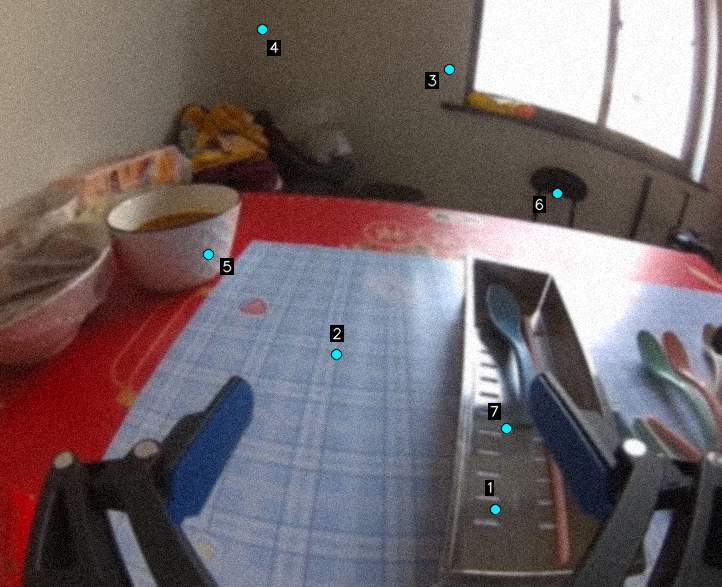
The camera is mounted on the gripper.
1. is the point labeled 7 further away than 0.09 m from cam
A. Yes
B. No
A
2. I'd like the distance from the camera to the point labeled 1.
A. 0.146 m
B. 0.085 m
A
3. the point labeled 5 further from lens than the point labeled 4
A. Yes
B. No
B
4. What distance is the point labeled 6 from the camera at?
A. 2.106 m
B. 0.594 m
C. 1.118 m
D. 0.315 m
C
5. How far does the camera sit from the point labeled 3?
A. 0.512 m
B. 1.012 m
B
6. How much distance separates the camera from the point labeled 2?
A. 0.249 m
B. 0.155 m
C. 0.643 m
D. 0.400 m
A
